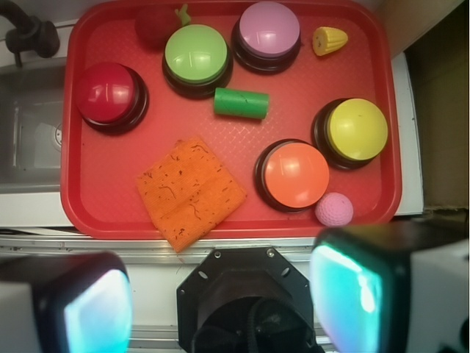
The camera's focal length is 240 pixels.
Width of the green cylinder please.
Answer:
approx. 0.030 m
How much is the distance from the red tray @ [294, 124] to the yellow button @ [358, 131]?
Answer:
approx. 0.073 m
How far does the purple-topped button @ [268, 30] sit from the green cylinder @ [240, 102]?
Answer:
approx. 0.093 m
